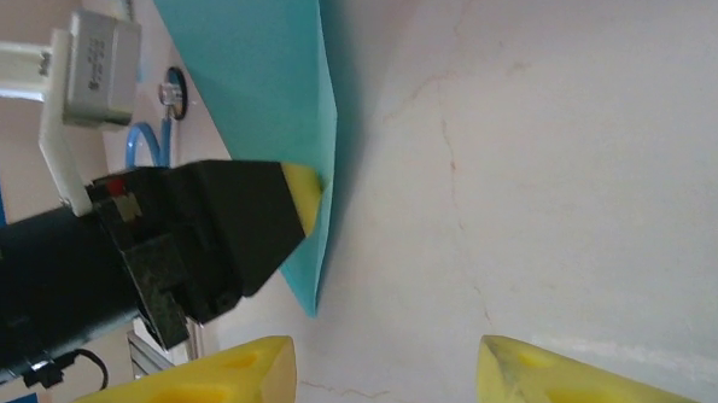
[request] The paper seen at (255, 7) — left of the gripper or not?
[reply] yep
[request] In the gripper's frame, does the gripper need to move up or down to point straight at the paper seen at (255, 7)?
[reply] up
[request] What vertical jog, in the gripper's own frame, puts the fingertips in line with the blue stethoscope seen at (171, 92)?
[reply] down 1.3 inches
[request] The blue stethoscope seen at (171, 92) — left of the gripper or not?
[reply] yep
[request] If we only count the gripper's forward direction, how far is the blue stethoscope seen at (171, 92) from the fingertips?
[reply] around 12.7 inches
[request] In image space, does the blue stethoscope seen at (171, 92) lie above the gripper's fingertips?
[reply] yep
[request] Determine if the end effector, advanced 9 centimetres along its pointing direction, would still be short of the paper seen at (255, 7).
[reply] yep
